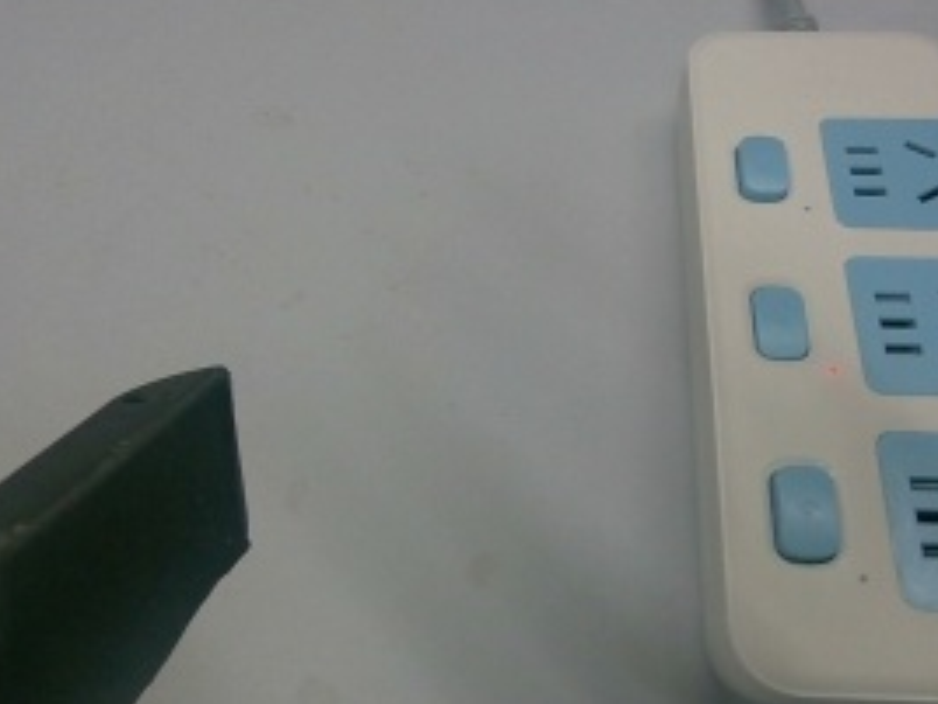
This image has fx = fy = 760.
the white power strip depth ... 16.7 cm
the blue switch @ (806, 502) measured length ... 1.8 cm
the blue switch @ (806, 502) measured width ... 1.2 cm
camera-to-blue switch @ (806, 502) distance ... 14.4 cm
